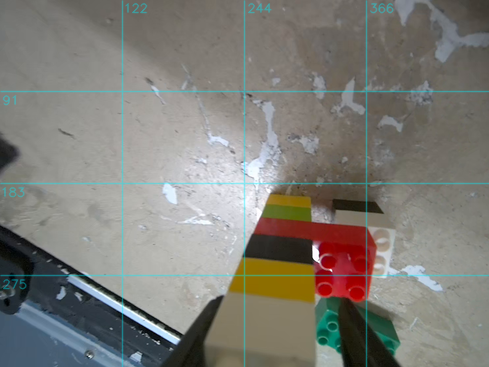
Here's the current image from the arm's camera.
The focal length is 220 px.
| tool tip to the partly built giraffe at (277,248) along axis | 1.9 cm |
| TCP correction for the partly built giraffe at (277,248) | Left by 0.1 cm, then up by 1.6 cm |
